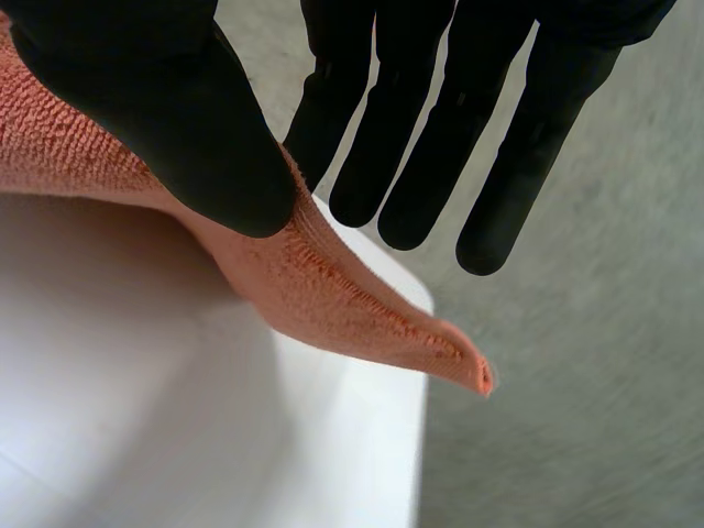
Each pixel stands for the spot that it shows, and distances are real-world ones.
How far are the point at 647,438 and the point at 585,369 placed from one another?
0.180m

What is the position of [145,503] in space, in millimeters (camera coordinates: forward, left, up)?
(239, 113, -135)

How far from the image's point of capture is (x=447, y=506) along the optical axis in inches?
36.45

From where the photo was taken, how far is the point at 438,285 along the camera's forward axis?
0.722 m

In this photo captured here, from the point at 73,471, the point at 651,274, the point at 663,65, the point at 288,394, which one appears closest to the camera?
the point at 73,471

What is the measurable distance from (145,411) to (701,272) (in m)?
0.734

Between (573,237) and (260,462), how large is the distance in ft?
1.817

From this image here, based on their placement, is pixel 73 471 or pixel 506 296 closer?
pixel 73 471

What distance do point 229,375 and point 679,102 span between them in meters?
0.629

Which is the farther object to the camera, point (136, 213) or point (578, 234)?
point (578, 234)

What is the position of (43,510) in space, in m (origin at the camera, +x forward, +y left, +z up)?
(0.210, 0.149, -0.122)

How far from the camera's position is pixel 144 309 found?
0.329 meters

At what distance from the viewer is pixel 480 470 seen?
863mm

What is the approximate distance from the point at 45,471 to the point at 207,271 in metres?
0.209

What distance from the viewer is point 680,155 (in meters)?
0.571

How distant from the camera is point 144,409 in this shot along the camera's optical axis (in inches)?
10.83

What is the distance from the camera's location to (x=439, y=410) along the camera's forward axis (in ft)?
2.710

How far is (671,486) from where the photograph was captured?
30.67 inches

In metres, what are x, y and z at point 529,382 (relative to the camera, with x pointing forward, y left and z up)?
(0.757, -0.318, -0.214)

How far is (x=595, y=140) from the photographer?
58.6cm

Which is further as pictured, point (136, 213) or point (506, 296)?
point (506, 296)

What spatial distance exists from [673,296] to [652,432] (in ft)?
0.875

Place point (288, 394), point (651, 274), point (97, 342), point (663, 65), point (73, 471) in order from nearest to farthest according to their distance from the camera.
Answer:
point (73, 471) < point (97, 342) < point (288, 394) < point (663, 65) < point (651, 274)
